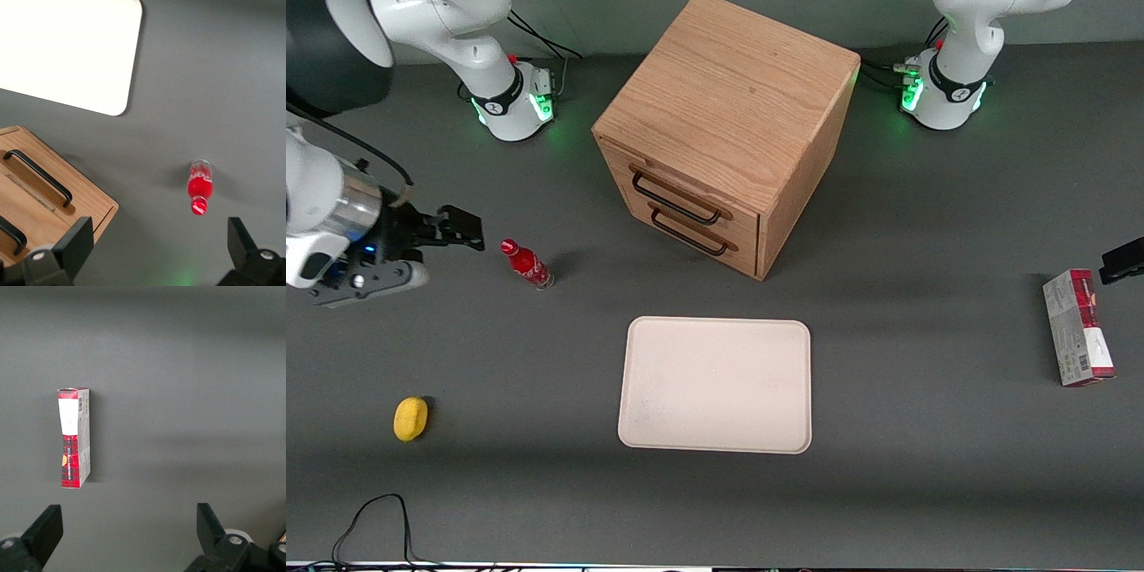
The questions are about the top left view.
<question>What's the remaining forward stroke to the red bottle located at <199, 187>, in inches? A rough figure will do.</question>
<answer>Roughly 11 in.</answer>
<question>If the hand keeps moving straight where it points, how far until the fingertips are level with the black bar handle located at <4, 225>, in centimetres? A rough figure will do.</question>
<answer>18 cm along the approach axis.</answer>
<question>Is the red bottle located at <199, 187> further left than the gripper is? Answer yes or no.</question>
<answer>no</answer>
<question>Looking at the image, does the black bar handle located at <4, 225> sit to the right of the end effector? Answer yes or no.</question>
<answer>no</answer>
